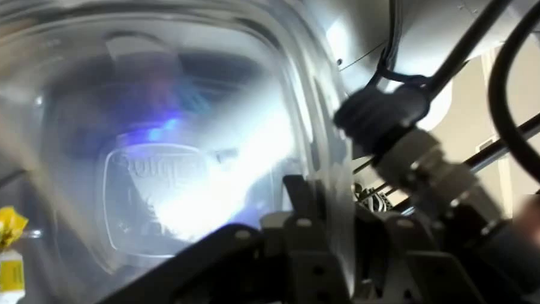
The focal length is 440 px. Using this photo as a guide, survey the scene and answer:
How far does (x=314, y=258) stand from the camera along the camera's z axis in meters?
0.104

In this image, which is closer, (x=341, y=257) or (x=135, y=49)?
(x=341, y=257)

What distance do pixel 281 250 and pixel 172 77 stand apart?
0.118m

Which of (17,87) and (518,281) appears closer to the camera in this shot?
(518,281)

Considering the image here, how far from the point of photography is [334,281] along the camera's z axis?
0.095m

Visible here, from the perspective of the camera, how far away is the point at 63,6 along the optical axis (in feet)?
0.596

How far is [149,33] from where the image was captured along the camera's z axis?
195 millimetres

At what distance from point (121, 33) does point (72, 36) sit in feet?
0.074

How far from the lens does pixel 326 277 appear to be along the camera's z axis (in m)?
0.096

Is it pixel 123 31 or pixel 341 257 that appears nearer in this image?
pixel 341 257

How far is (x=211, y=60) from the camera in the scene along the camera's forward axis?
201 millimetres

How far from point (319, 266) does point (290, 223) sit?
0.100 ft

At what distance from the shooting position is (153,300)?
3.63 inches

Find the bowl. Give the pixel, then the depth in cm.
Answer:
(87, 59), 20.2 cm

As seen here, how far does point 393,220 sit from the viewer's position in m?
0.132

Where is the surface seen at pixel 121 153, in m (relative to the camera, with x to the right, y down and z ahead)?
(-0.075, 0.001, 0.218)

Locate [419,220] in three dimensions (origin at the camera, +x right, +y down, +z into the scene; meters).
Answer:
(0.044, 0.020, 0.133)
